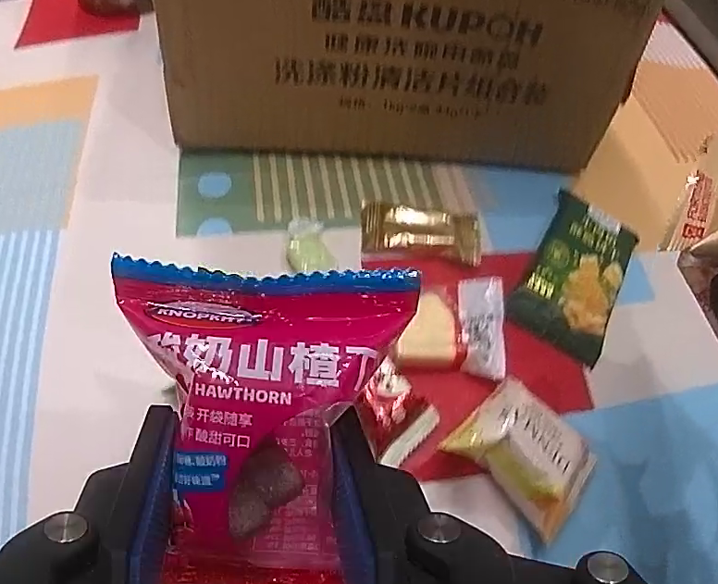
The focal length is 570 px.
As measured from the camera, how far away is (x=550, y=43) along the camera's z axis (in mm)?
233

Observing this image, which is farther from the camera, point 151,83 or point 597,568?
point 151,83

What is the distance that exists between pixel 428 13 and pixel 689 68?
13.70 inches

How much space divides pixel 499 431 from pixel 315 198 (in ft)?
0.48

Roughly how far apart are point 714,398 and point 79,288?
0.32 meters

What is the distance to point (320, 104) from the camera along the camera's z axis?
0.26 meters

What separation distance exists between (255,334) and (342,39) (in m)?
0.18

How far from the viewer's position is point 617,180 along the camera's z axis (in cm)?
32.1

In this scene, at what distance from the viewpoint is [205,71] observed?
0.24 m

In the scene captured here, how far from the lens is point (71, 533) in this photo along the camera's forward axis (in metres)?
0.07

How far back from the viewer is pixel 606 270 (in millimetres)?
268

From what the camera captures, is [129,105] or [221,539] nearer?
[221,539]

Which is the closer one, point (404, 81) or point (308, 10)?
point (308, 10)

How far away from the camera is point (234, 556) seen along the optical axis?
0.320 feet

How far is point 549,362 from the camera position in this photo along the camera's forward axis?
9.82 inches

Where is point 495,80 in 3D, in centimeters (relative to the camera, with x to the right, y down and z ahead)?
(6.7, -9.8, 25.1)

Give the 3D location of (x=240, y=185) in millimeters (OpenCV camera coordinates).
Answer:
(-59, -54, 280)

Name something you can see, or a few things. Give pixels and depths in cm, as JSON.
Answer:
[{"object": "open cardboard box", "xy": [404, 8], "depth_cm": 21.8}, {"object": "pink hawthorn snack bag", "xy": [262, 360], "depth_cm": 9.6}, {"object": "yellow cake pack", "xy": [521, 454], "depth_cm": 19.4}, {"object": "gold wrapper", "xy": [419, 231], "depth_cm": 26.6}, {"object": "green biscuit pack", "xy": [576, 287], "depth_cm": 26.1}]
